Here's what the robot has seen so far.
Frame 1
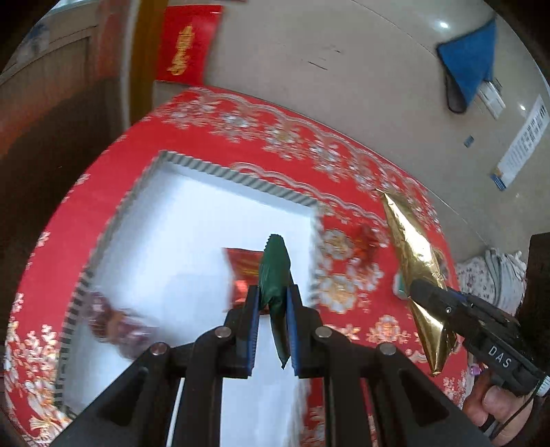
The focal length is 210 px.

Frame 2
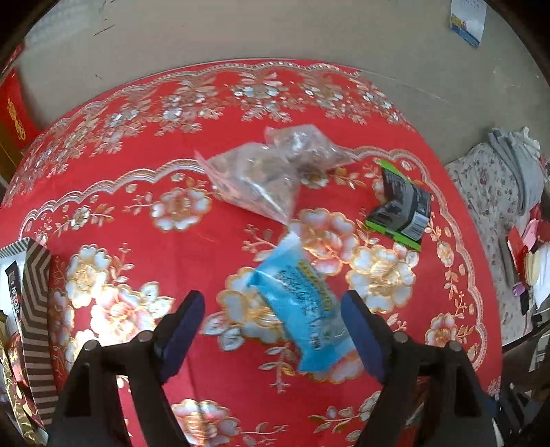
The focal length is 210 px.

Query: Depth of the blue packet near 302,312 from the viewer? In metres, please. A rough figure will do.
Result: 0.11 m.
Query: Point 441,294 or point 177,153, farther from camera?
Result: Point 177,153.
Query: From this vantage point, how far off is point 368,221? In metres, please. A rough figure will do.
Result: 0.16 m.
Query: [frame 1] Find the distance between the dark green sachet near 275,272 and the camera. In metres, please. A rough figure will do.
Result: 0.13 m.
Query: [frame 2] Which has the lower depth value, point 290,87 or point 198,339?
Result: Point 198,339.
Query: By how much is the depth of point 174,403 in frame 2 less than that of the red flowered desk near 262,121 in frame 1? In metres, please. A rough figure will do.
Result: 0.33 m.
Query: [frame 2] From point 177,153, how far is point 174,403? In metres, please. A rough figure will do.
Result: 0.22 m.
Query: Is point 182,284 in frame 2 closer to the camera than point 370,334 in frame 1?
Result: Yep.
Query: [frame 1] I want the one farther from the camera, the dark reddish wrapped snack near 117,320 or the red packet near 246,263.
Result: The red packet.
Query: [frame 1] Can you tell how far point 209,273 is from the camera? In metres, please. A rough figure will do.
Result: 0.21 m.
